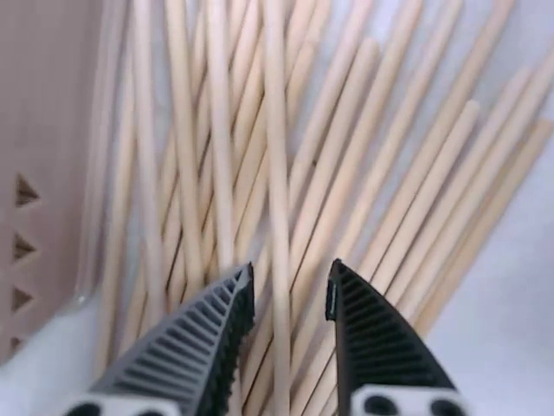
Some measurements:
point (486, 339) z distance from camera (mm)	136
point (259, 201) depth (mm)	132
which nearer point (86, 356) vs point (483, 25)	point (483, 25)
point (357, 161) z distance from camera (mm)	123
